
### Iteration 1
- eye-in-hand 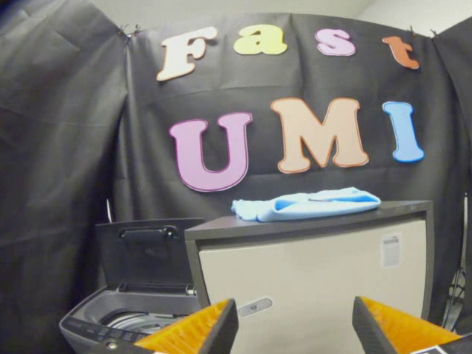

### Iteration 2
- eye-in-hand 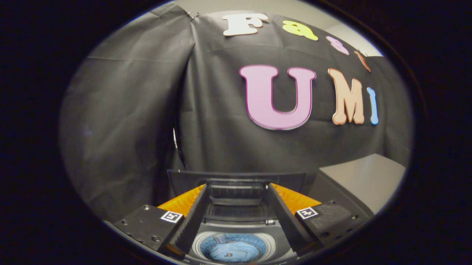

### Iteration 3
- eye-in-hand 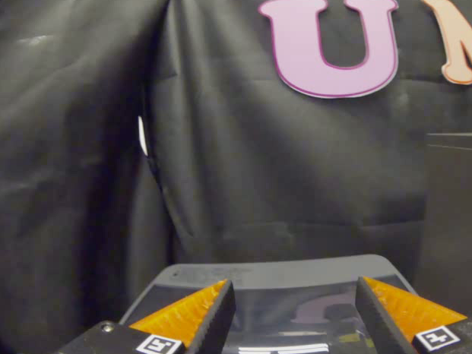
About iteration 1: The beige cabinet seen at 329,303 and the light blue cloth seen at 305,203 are 0.17 meters apart.
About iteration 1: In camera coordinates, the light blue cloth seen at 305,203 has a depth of 0.32 meters.
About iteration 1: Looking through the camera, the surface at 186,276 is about 0.65 meters away.
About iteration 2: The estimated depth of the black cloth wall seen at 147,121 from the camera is 0.28 meters.
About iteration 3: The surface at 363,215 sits 0.35 meters from the camera.
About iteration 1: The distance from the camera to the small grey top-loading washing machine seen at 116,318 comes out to 0.53 meters.
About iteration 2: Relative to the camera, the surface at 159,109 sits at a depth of 0.32 meters.
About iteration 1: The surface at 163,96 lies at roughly 0.92 meters from the camera.
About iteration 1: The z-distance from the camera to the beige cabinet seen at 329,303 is 0.29 meters.
